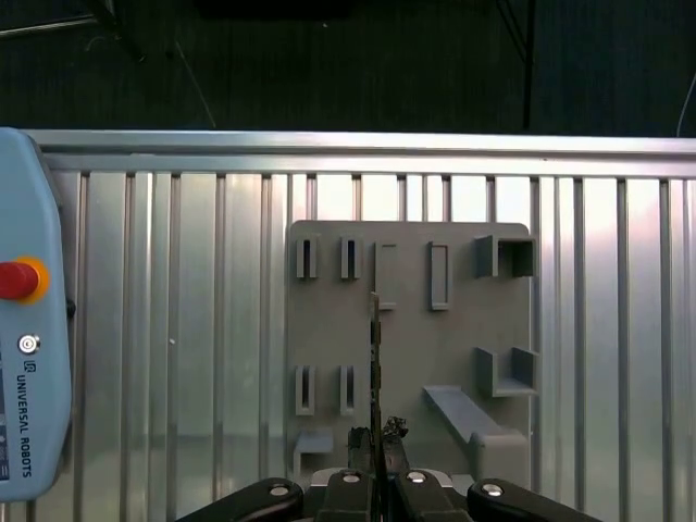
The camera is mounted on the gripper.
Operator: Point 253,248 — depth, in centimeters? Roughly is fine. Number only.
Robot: 37
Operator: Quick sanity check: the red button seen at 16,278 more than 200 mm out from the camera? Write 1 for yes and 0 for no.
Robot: 1
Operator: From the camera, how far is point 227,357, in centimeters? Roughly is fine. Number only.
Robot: 37
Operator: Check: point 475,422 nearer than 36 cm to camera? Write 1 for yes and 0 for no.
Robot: 1
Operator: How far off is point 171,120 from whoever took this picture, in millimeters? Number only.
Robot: 1198
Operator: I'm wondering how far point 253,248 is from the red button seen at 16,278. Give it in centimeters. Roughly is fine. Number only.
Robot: 17
